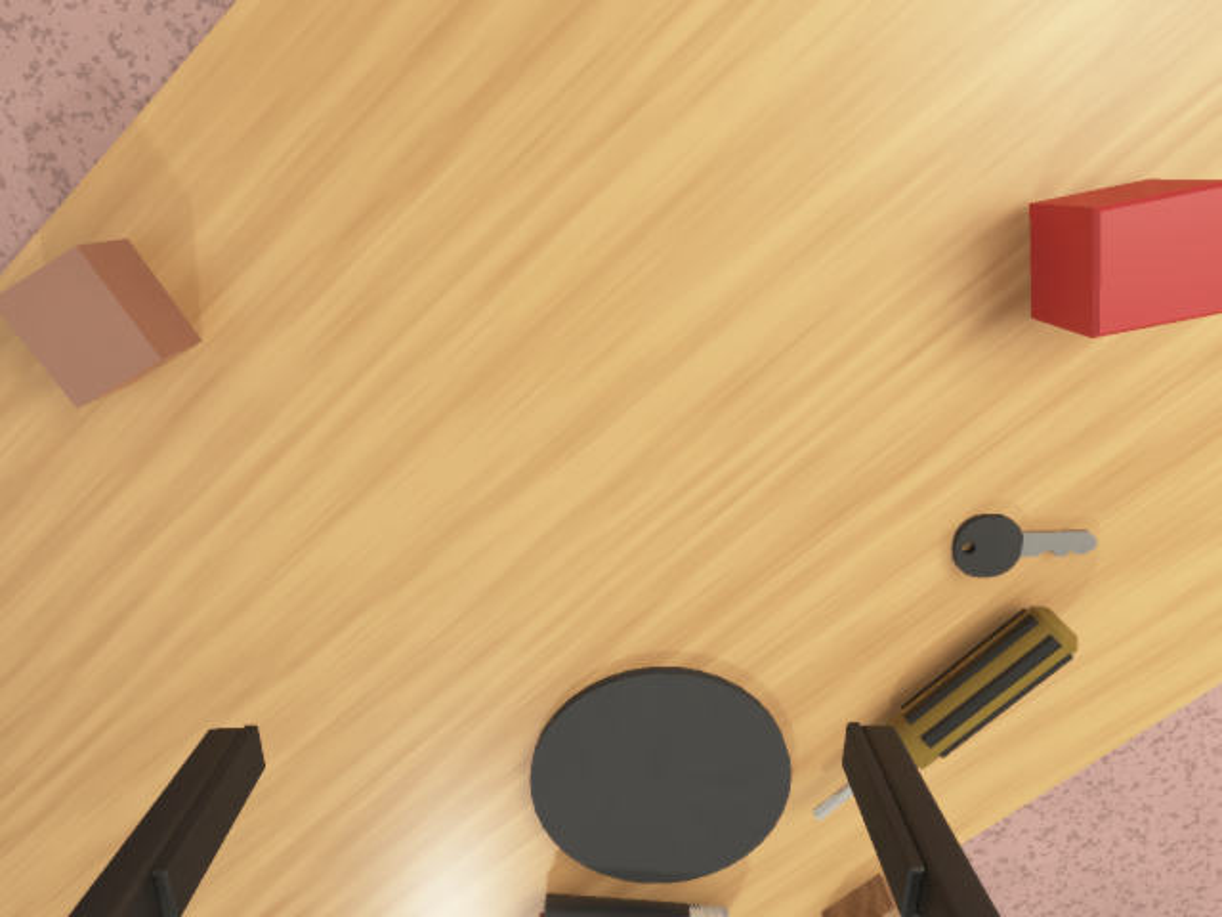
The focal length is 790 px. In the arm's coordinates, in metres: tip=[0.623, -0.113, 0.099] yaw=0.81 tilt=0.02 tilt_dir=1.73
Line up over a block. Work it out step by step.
Block: pixel (96, 319)
Spot straight below the gripper: (570, 523)
Gap right in the picture ≈ -0.112 m
Gap up in the picture ≈ 0.066 m
Picture right, in the arm's axes = (cos(yaw), sin(yaw)) = (cos(0.81), sin(0.81)) = (0.689, 0.724)
Picture up, in the arm's axes = (-sin(yaw), cos(yaw)) = (-0.724, 0.689)
Move = gap right · picture right + gap up · picture up = -0.112 · (0.689, 0.724) + 0.066 · (-0.724, 0.689) = (-0.125, -0.036) m
Target = tip + move = (0.623, -0.113) + (-0.125, -0.036) = (0.498, -0.149) m
Length of the move = √((-0.125)² + (-0.036)²) = 0.130 m
Lined up before moving (within 0.02 m)? 0.130 ≥ 0.02, so no
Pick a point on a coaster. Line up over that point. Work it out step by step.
Coaster: pixel (659, 774)
Spot straight below the gripper: (570, 523)
Gap right in the picture ≈ 0.028 m
Gap up in the picture ≈ -0.088 m
Picture right, in the arm's axes = (cos(yaw), sin(yaw)) = (cos(0.81), sin(0.81)) = (0.689, 0.724)
Picture up, in the arm's axes = (-sin(yaw), cos(yaw)) = (-0.724, 0.689)
Move = gap right · picture right + gap up · picture up = 0.028 · (0.689, 0.724) + (-0.088) · (-0.724, 0.689) = (0.083, -0.040) m
Target = tip + move = (0.623, -0.113) + (0.083, -0.040) = (0.706, -0.153) m
Length of the move = √(0.083² + (-0.040)²) = 0.092 m
Lined up before moving (within 0.02 m)? 0.092 ≥ 0.02, so no
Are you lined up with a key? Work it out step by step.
Key: pixel (1011, 545)
Spot straight below the gripper: (570, 523)
Gap right in the picture ≈ 0.131 m
Gap up in the picture ≈ -0.007 m
Picture right, in the arm's axes = (cos(yaw), sin(yaw)) = (cos(0.81), sin(0.81)) = (0.689, 0.724)
Picture up, in the arm's axes = (-sin(yaw), cos(yaw)) = (-0.724, 0.689)
Move = gap right · picture right + gap up · picture up = 0.131 · (0.689, 0.724) + (-0.007) · (-0.724, 0.689) = (0.095, 0.090) m
Target = tip + move = (0.623, -0.113) + (0.095, 0.090) = (0.718, -0.023) m
Length of the move = √(0.095² + 0.090²) = 0.131 m
Lined up (within 0.02 m)? 0.131 ≥ 0.02, so no
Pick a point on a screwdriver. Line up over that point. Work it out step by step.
Screwdriver: pixel (978, 688)
Spot straight below the gripper: (570, 523)
Gap right in the picture ≈ 0.122 m
Gap up in the picture ≈ -0.048 m
Picture right, in the arm's axes = (cos(yaw), sin(yaw)) = (cos(0.81), sin(0.81)) = (0.689, 0.724)
Picture up, in the arm's axes = (-sin(yaw), cos(yaw)) = (-0.724, 0.689)
Move = gap right · picture right + gap up · picture up = 0.122 · (0.689, 0.724) + (-0.048) · (-0.724, 0.689) = (0.119, 0.055) m
Target = tip + move = (0.623, -0.113) + (0.119, 0.055) = (0.742, -0.058) m
Length of the move = √(0.119² + 0.055²) = 0.131 m
Lined up before moving (within 0.02 m)? 0.131 ≥ 0.02, so no
